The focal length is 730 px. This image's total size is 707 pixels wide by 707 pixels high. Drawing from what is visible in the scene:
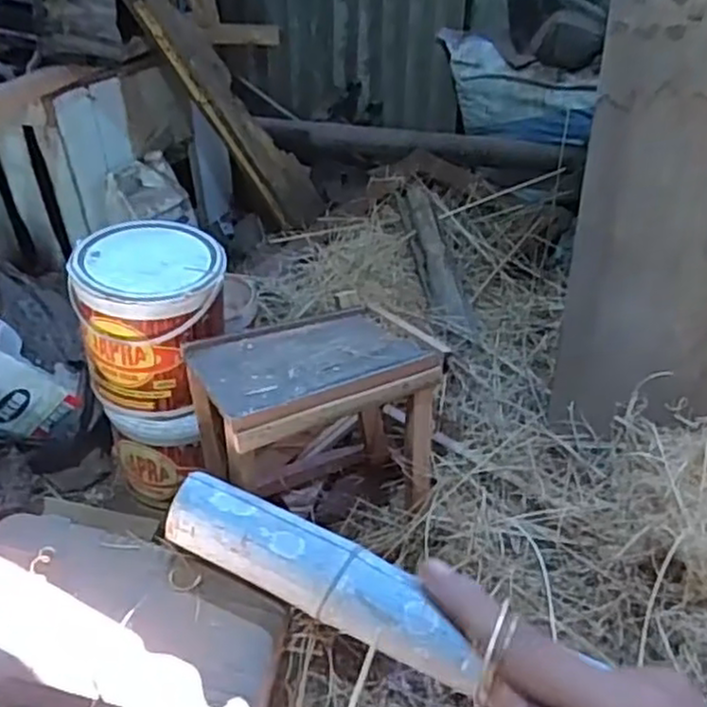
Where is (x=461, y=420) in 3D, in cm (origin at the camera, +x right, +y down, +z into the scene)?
(14.9, 9.3, 100.9)

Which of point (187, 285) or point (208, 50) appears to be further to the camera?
point (208, 50)

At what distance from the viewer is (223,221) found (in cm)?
172.0

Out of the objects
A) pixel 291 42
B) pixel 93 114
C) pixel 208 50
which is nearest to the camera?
pixel 93 114

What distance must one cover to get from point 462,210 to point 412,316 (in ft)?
1.367

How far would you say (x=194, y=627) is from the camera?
714 millimetres

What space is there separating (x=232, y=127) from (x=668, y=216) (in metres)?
0.853

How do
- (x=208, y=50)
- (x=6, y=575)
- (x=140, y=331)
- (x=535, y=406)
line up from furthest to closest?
(x=208, y=50) > (x=535, y=406) > (x=140, y=331) > (x=6, y=575)

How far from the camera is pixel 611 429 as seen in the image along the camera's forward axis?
898 mm

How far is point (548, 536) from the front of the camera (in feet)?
2.819

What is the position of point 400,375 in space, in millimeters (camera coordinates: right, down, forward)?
(53, 25, 821)

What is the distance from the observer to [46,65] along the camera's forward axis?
116.7 cm

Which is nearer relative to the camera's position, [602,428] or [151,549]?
[151,549]

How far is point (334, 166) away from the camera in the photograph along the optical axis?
1.905 metres

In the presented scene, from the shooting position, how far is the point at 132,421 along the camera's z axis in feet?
3.088

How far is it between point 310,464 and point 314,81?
1408mm

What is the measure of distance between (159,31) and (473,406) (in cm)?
88.2

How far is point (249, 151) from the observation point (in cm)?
142.7

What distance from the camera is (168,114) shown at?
1458mm

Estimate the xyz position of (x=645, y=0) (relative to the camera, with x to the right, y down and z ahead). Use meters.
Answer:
(0.345, -0.416, 0.870)

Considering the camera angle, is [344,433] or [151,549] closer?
[151,549]

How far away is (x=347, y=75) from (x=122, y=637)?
1.701 m

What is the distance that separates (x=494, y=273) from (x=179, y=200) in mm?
601
